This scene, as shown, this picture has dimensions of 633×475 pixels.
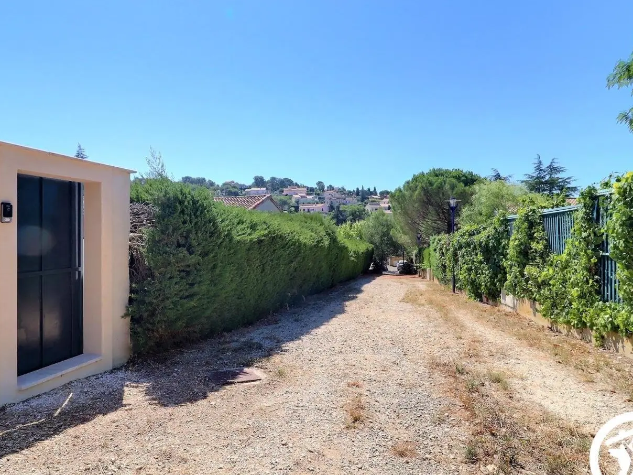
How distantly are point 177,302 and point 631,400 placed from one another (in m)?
5.36

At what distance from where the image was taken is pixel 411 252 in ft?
103

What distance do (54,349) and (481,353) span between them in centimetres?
604

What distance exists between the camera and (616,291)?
18.5ft

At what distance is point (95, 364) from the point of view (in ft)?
14.9

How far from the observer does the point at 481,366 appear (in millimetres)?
5279

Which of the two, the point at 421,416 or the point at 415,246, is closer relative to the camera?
the point at 421,416

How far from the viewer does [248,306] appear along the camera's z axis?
26.2 feet

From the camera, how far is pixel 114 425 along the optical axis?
3.21 metres

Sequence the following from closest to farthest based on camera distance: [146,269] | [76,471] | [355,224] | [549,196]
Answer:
[76,471], [146,269], [549,196], [355,224]

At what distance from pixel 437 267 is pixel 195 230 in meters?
15.1

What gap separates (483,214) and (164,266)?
1855cm

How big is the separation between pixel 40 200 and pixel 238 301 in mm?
4069

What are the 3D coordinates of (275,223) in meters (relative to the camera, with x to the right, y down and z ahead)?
(-1.05, -0.34, 9.11)

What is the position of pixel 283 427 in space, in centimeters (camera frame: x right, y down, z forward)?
(-31, 169, 331)

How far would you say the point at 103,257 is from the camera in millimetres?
4706

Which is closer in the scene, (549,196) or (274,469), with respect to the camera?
(274,469)

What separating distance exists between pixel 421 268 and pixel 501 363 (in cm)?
2092

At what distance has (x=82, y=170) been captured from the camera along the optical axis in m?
4.42

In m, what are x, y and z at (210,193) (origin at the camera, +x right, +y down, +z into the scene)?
(-1.90, -0.78, 6.44)

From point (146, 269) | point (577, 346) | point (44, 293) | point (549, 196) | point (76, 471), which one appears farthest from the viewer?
point (549, 196)

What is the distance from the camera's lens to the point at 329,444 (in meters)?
3.01

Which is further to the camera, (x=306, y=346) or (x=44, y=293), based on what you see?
(x=306, y=346)
